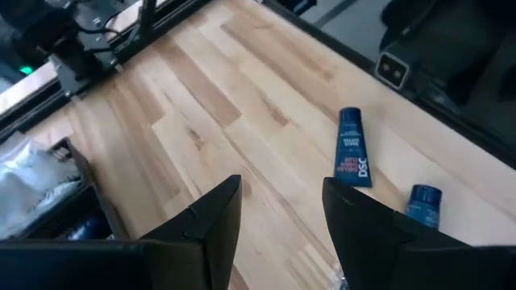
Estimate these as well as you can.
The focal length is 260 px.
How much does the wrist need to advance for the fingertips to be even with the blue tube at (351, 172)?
For the fingertips to be even with the blue tube at (351, 172), the arm must advance 198 mm.
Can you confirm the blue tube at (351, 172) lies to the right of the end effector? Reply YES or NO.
YES
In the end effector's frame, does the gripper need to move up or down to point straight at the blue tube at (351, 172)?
In the end effector's frame, pointing straight at the blue tube at (351, 172) requires the gripper to move down.
